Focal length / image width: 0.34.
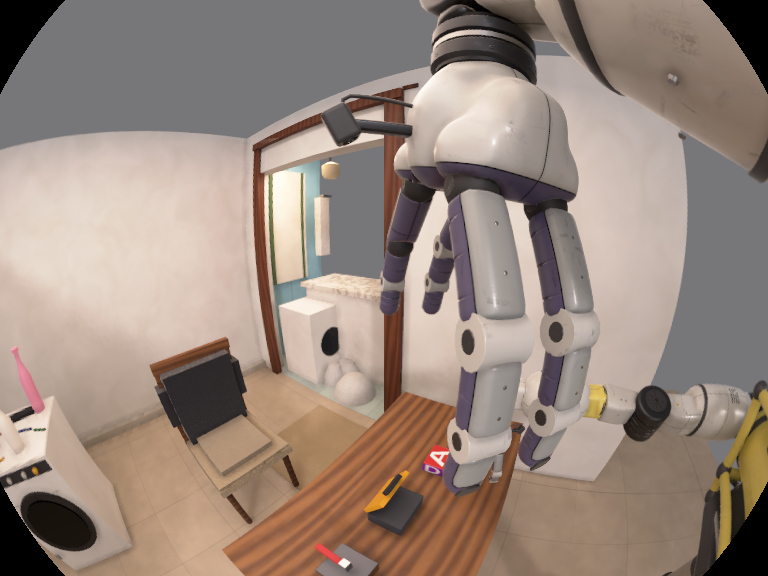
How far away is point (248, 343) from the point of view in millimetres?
2668

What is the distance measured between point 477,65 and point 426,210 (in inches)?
5.31

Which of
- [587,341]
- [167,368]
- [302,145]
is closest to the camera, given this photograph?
[587,341]

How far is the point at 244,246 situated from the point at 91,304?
173.2cm

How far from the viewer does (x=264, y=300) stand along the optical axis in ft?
8.078

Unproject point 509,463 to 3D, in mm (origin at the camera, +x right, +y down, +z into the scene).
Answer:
(498, 697, 780)

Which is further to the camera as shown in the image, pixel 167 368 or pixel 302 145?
pixel 302 145

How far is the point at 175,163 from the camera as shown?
5.371 feet

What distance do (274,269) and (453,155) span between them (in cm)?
303.5

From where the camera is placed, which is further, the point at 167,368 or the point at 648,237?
the point at 167,368

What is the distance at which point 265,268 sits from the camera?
2424mm

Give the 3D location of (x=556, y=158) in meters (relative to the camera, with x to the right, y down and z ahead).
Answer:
(0.092, -0.069, 0.105)

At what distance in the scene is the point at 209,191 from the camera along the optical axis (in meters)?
2.020

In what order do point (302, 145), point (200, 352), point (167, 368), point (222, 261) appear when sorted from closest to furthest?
point (167, 368) < point (200, 352) < point (302, 145) < point (222, 261)

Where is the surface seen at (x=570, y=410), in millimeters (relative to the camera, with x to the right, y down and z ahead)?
(112, 73, 115)

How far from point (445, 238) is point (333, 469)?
952 millimetres

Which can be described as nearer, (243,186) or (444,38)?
(444,38)

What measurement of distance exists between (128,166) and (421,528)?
297.8 centimetres

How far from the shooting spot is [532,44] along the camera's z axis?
104 mm

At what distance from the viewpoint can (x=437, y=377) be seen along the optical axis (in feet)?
5.261

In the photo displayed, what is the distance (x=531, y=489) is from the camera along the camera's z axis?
1.186 m

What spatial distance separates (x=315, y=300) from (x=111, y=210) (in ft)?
7.586

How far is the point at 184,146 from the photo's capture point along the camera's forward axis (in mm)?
1661
